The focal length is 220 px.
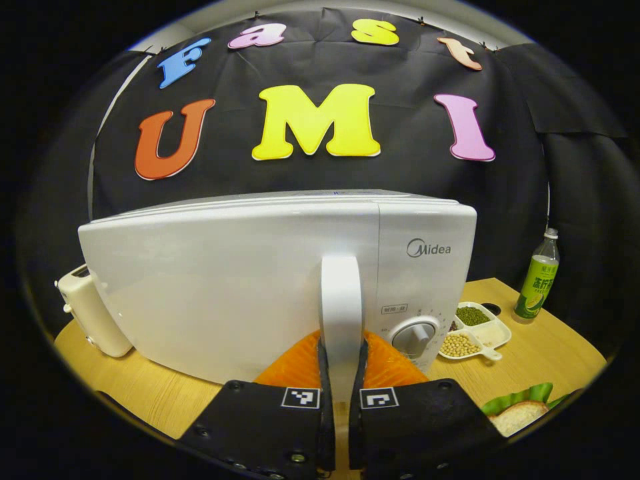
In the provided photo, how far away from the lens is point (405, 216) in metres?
0.112

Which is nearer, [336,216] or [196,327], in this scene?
[336,216]

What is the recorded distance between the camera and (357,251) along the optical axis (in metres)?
0.119

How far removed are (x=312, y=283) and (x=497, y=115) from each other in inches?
33.05

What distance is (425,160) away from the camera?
47.9 centimetres

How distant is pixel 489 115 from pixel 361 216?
754 millimetres

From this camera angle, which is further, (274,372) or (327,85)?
(327,85)

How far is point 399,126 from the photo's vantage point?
1.533ft

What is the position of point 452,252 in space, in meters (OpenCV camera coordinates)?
(0.084, 0.009, 0.117)

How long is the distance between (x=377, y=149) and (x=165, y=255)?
523 mm

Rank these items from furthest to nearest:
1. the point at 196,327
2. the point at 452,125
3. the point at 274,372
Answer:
the point at 452,125 → the point at 196,327 → the point at 274,372

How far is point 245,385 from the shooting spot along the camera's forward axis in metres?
0.067

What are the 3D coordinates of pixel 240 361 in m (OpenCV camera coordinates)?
(-0.076, 0.123, 0.154)

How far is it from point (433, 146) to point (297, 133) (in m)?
0.367

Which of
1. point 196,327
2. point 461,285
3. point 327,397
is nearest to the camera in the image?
point 327,397

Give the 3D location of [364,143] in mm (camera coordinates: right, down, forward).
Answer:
(108, -286, 490)

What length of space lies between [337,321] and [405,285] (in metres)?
0.053

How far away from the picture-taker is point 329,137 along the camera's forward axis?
49.6 centimetres

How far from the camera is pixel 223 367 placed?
16.0 centimetres

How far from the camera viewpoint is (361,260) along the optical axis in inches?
4.75

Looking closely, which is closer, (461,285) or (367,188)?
(461,285)

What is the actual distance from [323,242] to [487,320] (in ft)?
1.201

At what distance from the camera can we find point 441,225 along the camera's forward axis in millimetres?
113
